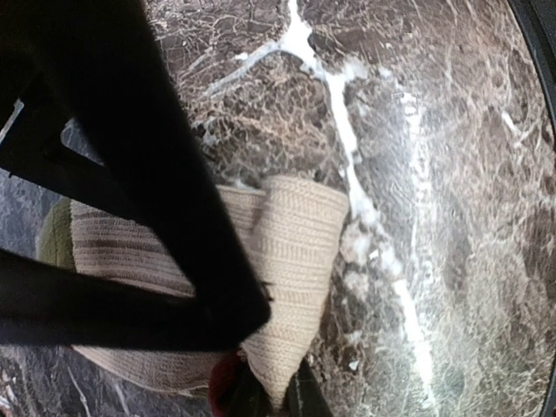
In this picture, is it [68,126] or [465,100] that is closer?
[465,100]

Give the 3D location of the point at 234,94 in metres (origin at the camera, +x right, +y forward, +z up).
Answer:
(-0.014, 0.111, 0.045)

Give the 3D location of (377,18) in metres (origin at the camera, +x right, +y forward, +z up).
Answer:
(0.045, 0.102, 0.081)

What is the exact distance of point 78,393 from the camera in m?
0.119

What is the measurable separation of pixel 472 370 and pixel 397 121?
10.3 centimetres

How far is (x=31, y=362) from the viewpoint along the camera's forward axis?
0.127 metres

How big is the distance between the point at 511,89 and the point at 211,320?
0.456 ft

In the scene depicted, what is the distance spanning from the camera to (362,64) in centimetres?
10.3

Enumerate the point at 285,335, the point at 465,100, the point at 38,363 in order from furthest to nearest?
the point at 38,363 > the point at 465,100 > the point at 285,335

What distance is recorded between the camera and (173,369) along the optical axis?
98mm

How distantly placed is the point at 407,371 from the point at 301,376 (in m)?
0.049

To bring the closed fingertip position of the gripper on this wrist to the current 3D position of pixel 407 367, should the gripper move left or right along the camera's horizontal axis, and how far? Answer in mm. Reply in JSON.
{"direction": "right", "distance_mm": 49}

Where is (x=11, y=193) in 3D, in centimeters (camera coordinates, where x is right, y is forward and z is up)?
(-15.8, 13.4, 1.0)

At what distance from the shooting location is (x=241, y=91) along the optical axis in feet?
0.363

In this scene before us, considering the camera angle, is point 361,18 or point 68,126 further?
point 68,126

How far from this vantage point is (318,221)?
0.281 feet

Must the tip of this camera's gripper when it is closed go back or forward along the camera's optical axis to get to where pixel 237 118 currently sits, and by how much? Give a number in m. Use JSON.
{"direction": "forward", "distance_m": 0.018}

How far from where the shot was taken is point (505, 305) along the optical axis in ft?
0.287

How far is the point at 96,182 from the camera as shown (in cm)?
8.2

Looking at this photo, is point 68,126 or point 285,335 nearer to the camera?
point 285,335

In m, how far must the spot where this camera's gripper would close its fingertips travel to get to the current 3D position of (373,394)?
0.041

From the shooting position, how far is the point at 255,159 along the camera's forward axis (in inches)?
4.25

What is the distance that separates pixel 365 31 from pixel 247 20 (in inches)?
2.01

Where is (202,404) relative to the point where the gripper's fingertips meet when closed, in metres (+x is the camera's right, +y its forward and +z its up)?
(-0.031, 0.014, -0.029)

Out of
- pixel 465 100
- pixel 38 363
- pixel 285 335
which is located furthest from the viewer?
pixel 38 363

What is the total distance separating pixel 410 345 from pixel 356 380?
0.079 feet

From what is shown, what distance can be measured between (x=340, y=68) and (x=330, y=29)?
0.064 ft
